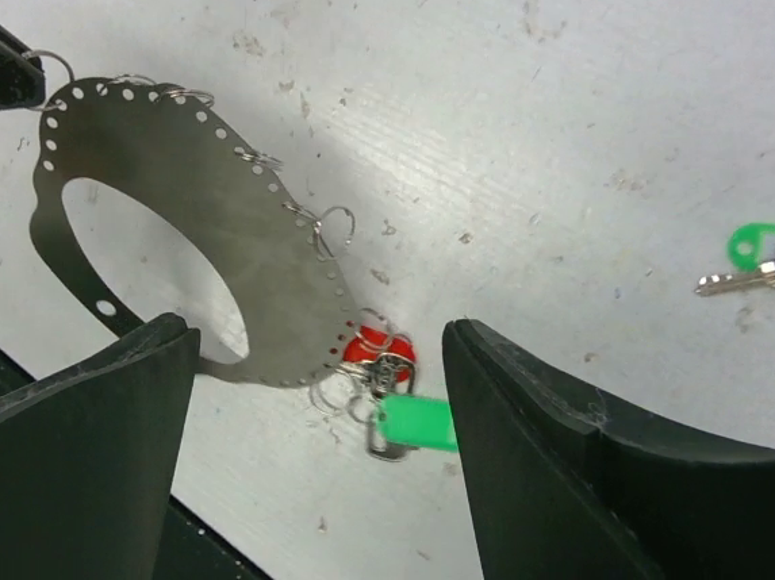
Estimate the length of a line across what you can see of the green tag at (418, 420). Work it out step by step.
Actual size ~ 2.2 cm
Edges: (415, 445), (422, 397)
Size in pixels = sqrt((422 - 415)**2 + (445 - 397)**2) = 49 px
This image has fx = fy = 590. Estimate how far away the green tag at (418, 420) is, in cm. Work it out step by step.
Distance from the camera = focal length * actual size / size in pixels = 590 * 2.2 / 49 = 26.5 cm
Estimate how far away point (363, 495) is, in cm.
28.3
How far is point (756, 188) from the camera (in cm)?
25.2
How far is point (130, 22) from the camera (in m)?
0.343
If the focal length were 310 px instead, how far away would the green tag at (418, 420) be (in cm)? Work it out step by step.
Distance from the camera = focal length * actual size / size in pixels = 310 * 2.2 / 49 = 13.9 cm
